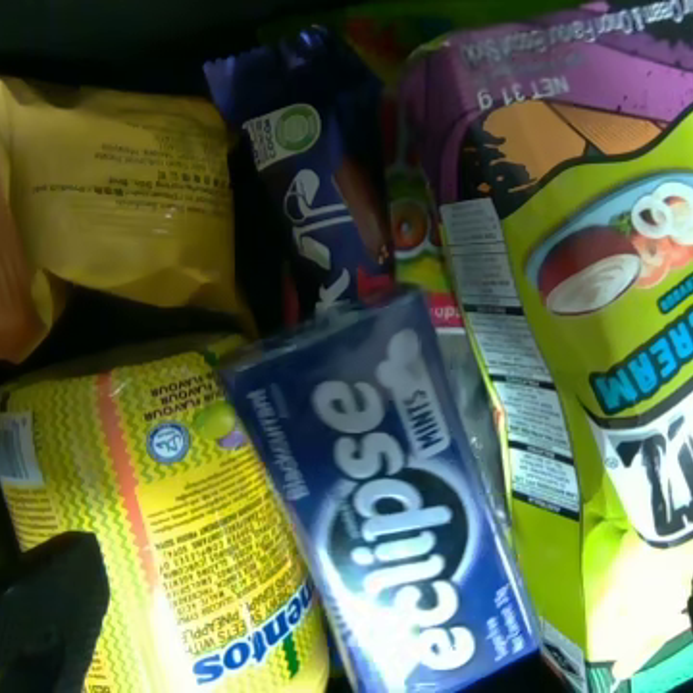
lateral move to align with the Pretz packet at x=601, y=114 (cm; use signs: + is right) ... 3.8
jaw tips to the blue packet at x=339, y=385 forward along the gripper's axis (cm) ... 2.2
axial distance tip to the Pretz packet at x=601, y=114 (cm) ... 4.6
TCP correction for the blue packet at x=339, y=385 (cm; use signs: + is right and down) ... [-0.8, -1.9]
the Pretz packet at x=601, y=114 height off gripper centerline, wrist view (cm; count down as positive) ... -6.1
